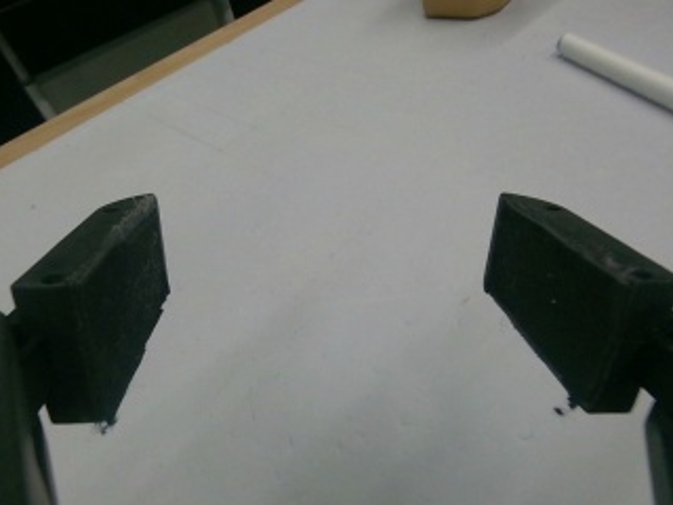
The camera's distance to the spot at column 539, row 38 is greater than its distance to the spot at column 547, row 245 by 230 millimetres.
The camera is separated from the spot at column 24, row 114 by 1373 millimetres.
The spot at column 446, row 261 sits 201 millimetres from the camera.
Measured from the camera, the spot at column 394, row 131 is 280 millimetres away.
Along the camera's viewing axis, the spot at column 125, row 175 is 309 millimetres out.
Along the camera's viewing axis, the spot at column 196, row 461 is 158 millimetres out.
